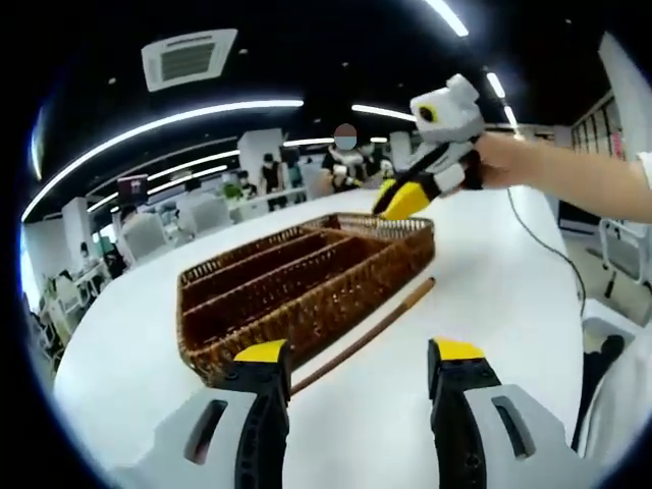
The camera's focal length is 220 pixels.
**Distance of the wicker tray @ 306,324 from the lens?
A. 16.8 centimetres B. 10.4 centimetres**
A. 16.8 centimetres

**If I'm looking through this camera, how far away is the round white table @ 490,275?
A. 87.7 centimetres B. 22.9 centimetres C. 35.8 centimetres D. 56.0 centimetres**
B. 22.9 centimetres

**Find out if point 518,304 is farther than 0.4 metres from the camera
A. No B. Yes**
A. No

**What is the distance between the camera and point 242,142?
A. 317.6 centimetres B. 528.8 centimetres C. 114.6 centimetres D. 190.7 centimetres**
A. 317.6 centimetres

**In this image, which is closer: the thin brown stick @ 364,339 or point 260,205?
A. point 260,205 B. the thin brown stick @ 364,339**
B. the thin brown stick @ 364,339

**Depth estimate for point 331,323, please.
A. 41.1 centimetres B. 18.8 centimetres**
B. 18.8 centimetres

